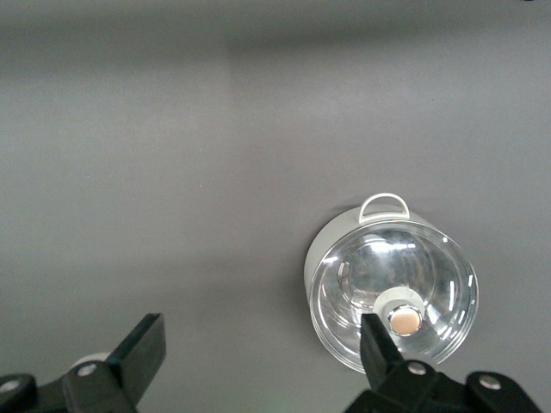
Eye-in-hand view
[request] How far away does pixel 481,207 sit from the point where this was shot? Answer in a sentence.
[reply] The camera is separated from pixel 481,207 by 22.9 inches.
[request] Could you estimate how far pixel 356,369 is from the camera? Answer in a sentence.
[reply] Pixel 356,369 has a depth from the camera of 19.1 inches.
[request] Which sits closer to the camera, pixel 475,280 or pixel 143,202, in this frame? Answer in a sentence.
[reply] Comparing pixel 475,280 with pixel 143,202, the nearer to the camera is pixel 475,280.
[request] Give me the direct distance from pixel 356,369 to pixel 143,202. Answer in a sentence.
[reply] The Euclidean distance from pixel 356,369 to pixel 143,202 measures 17.8 inches.
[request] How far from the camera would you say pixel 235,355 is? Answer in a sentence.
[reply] The distance from the camera to pixel 235,355 is 25.4 inches.
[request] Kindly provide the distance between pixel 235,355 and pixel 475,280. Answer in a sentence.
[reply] In the real scene, pixel 235,355 and pixel 475,280 are separated by 17.5 inches, point to point.
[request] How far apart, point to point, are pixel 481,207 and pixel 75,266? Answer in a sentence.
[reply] The direct distance between pixel 481,207 and pixel 75,266 works out to 29.6 inches.
